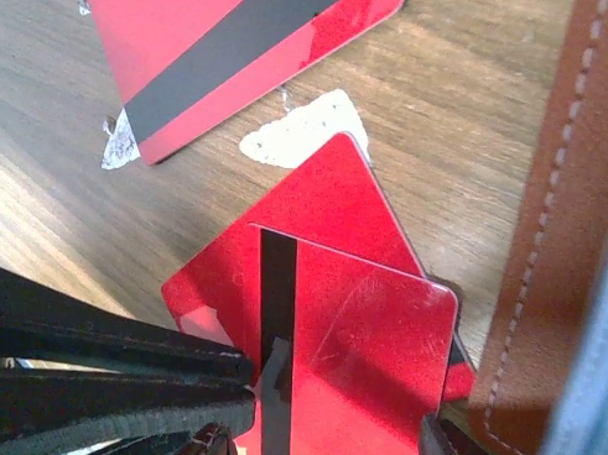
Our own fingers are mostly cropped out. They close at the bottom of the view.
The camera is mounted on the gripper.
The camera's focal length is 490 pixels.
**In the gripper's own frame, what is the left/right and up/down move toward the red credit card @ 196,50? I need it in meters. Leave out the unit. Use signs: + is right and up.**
(-0.029, 0.071)

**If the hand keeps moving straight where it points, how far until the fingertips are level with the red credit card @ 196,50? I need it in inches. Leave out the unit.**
1.8

